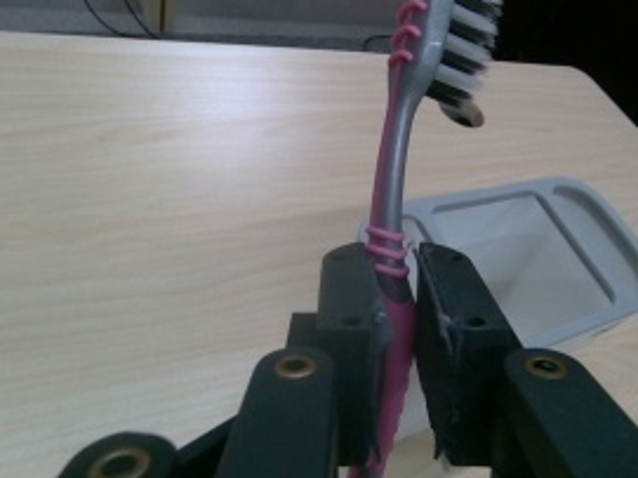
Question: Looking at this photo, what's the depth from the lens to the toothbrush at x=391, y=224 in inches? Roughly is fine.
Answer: 4 inches

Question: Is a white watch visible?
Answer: no

